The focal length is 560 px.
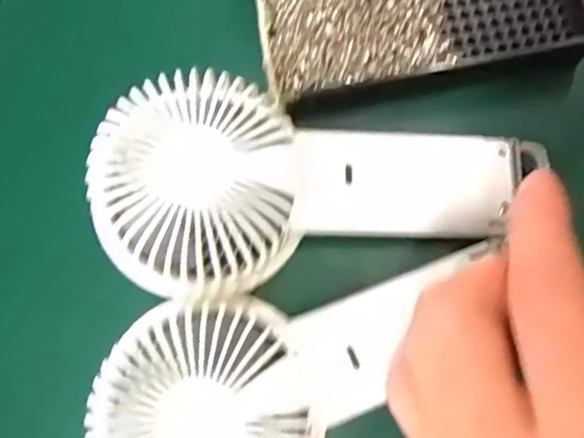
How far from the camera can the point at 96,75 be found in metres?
0.546

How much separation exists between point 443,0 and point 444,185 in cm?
8.7

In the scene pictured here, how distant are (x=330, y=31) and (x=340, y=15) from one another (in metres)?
0.010

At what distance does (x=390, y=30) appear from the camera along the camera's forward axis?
0.242m

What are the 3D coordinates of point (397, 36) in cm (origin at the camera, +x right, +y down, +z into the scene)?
(4.6, -7.9, 24.4)

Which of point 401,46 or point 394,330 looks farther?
point 401,46

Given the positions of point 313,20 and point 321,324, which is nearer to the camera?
point 321,324

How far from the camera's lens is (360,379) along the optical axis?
19.8cm

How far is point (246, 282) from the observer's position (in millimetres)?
230

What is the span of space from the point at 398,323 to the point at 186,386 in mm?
78

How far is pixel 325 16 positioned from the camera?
9.28 inches

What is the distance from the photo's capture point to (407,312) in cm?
20.7

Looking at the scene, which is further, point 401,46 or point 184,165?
point 401,46

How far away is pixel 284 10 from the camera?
23.9 centimetres

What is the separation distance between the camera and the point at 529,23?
0.803 feet

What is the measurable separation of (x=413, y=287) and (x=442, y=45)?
4.20 inches

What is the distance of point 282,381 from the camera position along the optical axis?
19.5cm

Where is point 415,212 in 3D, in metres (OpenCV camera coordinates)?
(0.048, -0.003, 0.218)

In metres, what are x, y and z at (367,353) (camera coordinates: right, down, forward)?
(0.027, 0.048, 0.200)

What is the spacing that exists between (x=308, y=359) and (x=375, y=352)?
2.4cm

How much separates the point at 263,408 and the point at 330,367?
2.7 centimetres
